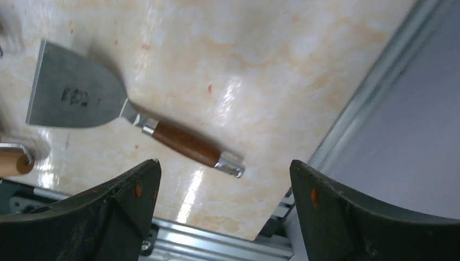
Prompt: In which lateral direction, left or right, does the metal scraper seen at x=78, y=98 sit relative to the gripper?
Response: Left

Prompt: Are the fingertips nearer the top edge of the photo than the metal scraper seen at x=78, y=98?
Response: No

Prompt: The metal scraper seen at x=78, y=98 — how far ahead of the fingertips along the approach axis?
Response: 3.5 in

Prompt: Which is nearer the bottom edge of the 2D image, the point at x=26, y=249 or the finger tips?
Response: The point at x=26, y=249

